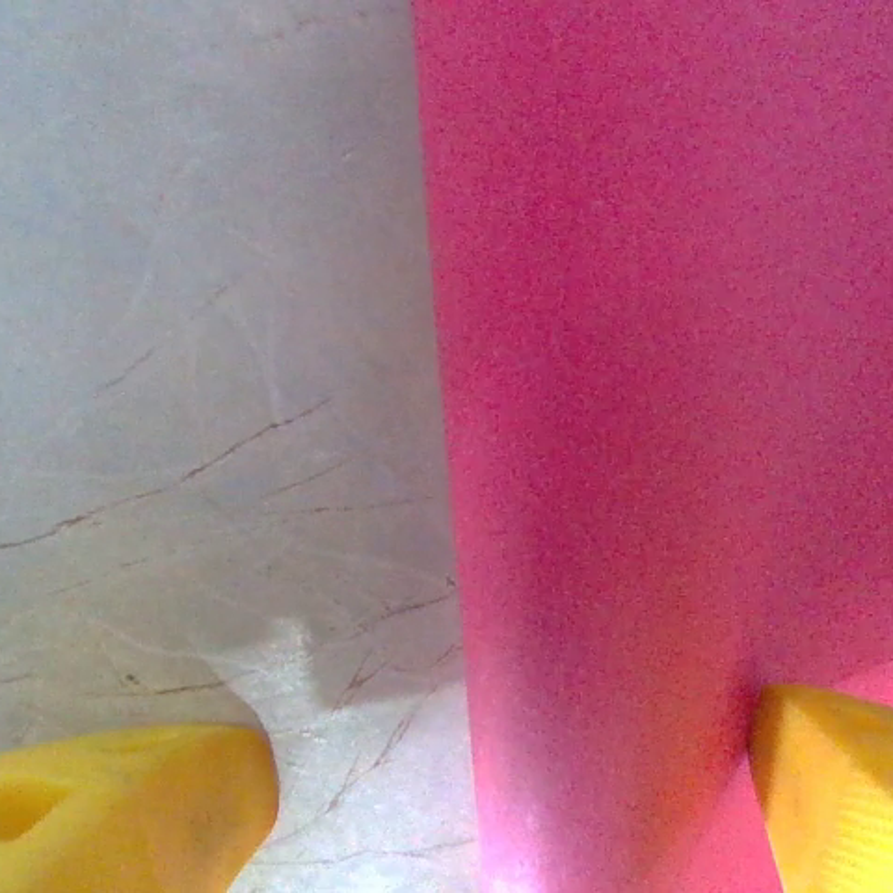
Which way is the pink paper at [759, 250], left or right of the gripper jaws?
right
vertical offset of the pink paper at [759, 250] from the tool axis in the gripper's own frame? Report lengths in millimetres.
up 59 mm
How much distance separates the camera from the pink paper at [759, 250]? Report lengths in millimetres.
~71 mm
